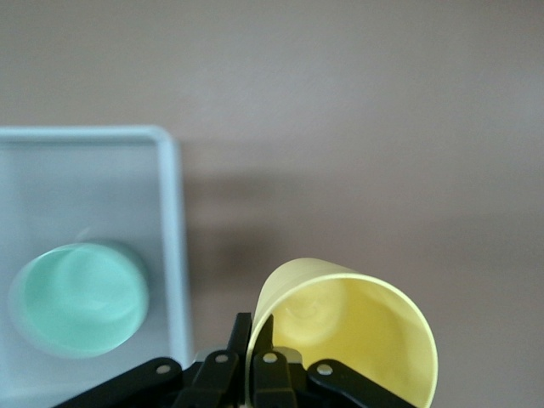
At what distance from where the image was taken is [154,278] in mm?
385

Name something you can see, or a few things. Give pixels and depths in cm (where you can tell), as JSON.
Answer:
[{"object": "mint-green bowl", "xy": [81, 298], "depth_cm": 37.8}, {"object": "clear grey bin", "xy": [173, 212]}, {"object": "yellow cup", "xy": [357, 323], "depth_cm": 19.0}]

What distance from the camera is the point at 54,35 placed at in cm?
32.1

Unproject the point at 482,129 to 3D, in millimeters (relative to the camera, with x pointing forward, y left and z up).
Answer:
(398, -253, 95)

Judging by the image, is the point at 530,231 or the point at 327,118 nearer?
the point at 327,118

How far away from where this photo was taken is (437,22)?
1.197ft

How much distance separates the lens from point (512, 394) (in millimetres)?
494

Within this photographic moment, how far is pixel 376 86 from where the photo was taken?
0.371 metres

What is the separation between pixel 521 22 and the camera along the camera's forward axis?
0.376 meters

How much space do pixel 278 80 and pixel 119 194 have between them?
0.213m

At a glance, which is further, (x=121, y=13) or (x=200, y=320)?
(x=200, y=320)

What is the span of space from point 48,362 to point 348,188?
41.7 cm

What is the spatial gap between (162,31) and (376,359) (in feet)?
1.142

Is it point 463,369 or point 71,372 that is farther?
point 463,369

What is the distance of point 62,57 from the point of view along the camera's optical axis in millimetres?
326

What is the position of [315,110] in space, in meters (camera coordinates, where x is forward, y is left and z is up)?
(0.369, -0.046, 0.108)

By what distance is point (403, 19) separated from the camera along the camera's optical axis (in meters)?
0.360

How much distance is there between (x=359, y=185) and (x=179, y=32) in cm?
25.8
